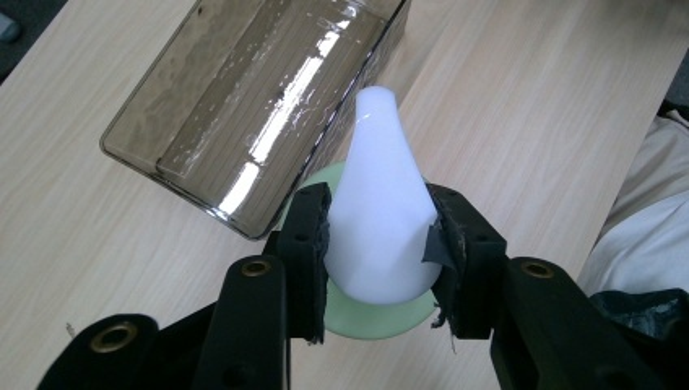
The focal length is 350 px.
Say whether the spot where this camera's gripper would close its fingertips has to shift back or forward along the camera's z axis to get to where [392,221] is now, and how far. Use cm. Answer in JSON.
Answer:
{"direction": "back", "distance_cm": 2.2}

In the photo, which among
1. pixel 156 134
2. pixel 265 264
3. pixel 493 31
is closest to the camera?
pixel 265 264

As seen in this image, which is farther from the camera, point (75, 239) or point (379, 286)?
point (75, 239)

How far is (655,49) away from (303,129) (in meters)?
0.366

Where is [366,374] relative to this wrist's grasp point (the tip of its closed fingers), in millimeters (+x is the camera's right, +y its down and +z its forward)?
(10, 153, 201)

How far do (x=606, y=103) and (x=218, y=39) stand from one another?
1.273 ft

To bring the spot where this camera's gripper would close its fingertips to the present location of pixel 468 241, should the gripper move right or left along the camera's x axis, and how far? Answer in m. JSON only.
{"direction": "right", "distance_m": 0.017}

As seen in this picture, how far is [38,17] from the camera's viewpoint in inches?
42.26

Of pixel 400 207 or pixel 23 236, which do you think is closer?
pixel 400 207

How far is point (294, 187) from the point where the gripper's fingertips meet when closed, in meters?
0.160

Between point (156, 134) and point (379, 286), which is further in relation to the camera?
point (156, 134)

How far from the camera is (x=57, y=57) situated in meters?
0.375

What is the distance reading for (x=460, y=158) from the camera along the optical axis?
343mm

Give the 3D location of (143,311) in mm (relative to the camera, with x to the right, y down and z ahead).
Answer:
(-189, 109, 330)

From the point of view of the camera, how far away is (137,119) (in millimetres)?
299

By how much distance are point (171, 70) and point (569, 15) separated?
399 mm

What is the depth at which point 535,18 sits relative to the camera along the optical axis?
1.202ft

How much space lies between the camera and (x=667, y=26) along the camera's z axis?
359mm

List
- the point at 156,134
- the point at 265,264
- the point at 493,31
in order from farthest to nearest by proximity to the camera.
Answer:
the point at 493,31, the point at 156,134, the point at 265,264

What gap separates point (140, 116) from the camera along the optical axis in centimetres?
29.9

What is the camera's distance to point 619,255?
1.033 ft

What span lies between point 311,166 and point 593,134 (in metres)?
0.280

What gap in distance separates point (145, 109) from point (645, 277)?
1.509 ft

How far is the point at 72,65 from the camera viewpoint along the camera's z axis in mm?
373

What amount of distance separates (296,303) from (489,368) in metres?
0.301

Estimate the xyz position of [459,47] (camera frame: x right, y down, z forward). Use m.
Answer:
(0.118, -0.152, 0.362)

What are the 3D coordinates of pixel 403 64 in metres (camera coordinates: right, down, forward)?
(0.061, -0.134, 0.361)
